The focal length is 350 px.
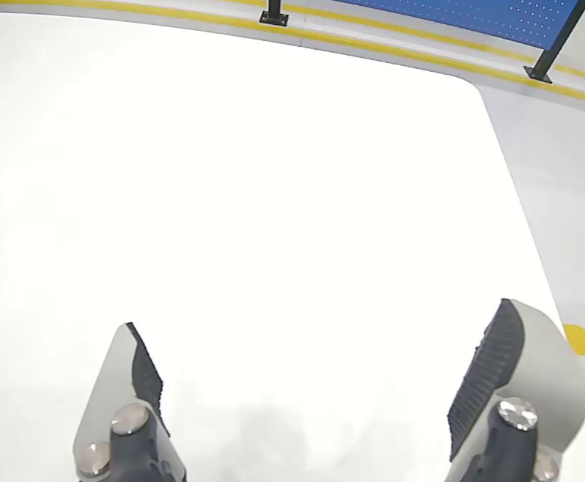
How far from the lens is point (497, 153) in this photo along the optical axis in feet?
1.11

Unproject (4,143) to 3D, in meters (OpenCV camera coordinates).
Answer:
(-0.226, -0.075, 0.301)

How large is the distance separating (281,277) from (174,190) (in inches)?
4.31

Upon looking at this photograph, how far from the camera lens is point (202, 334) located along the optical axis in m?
0.20

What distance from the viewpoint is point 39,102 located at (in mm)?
337

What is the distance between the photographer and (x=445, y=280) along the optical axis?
0.23m

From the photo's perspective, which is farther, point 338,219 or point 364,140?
point 364,140

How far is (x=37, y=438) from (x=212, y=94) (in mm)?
306

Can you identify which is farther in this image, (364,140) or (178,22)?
(178,22)

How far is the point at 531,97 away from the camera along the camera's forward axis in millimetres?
1826

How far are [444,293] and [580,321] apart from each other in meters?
1.21

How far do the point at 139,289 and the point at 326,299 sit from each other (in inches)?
4.41

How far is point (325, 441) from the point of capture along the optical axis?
0.17 meters

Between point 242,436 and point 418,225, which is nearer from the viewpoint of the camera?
point 242,436

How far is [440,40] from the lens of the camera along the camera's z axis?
6.281ft

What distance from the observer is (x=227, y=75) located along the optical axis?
15.15 inches

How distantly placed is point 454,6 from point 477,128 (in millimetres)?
1776

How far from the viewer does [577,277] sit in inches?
45.54

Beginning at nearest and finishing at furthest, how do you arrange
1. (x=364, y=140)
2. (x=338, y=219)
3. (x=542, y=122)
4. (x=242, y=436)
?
(x=242, y=436) < (x=338, y=219) < (x=364, y=140) < (x=542, y=122)

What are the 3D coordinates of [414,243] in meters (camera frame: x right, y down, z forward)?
(0.088, 0.005, 0.255)

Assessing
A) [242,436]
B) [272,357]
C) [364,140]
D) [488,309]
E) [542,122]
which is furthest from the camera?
[542,122]

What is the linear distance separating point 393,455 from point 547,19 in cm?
227.5

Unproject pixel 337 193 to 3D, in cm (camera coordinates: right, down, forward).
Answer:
(3.4, -3.3, 28.4)
